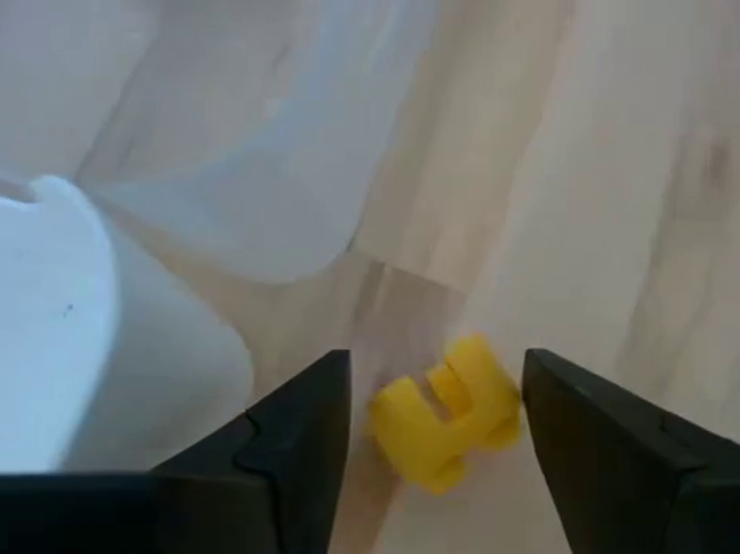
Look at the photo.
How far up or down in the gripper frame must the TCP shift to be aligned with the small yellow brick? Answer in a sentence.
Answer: To line the gripper up with the small yellow brick in its own frame, it must move 1.9 cm down.
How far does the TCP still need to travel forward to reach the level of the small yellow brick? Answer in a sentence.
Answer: Measured along the approach axis, the fingertips are short of the small yellow brick by 1.0 cm.
